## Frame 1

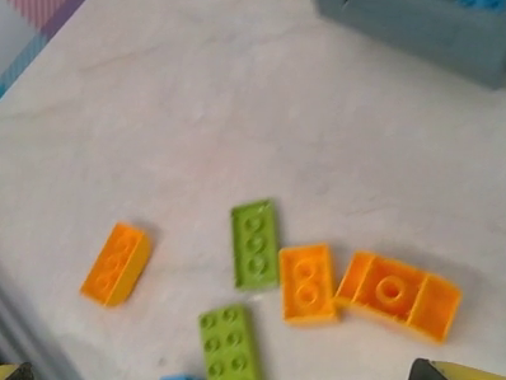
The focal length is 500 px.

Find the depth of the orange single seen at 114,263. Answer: Roughly 15.2 inches.
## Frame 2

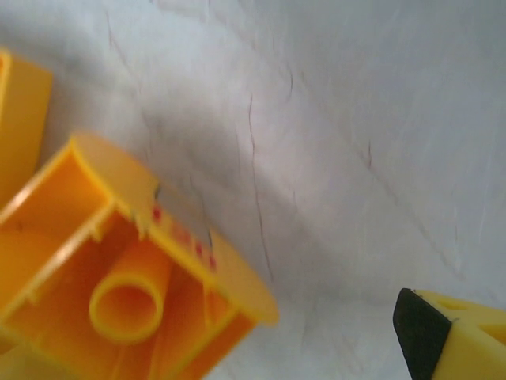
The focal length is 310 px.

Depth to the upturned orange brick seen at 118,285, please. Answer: Roughly 2.3 inches.
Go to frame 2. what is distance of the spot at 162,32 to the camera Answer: Roughly 3.4 inches.
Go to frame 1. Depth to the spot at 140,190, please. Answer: Roughly 17.0 inches.
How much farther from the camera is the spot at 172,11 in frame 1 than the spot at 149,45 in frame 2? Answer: 17.4 inches.
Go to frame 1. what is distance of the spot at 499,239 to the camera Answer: Roughly 12.1 inches.
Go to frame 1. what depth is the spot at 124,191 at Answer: Roughly 17.2 inches.
